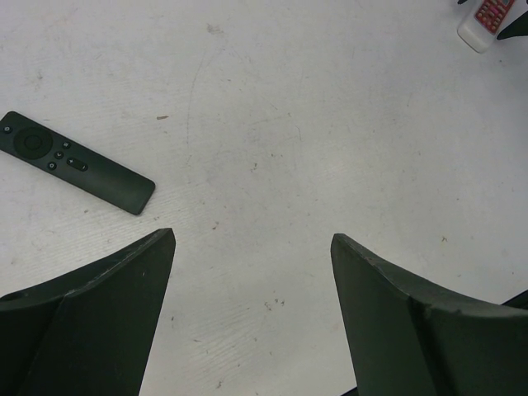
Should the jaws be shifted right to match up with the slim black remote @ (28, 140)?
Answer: nope
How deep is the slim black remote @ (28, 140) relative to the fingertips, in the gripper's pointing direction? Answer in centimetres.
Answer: 14.9cm
